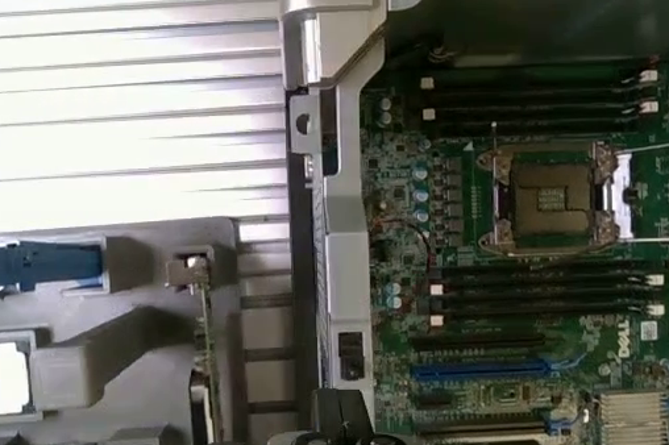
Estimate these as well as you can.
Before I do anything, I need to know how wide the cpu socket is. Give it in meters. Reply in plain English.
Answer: It's about 0.080 m across.
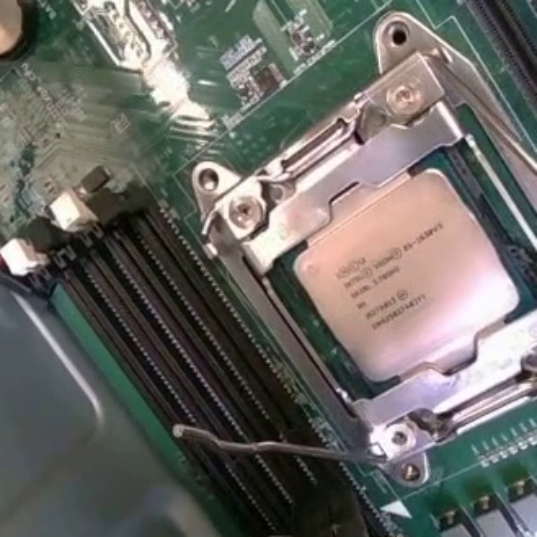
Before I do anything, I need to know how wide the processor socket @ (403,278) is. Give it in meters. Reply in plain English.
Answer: It's about 0.042 m across.
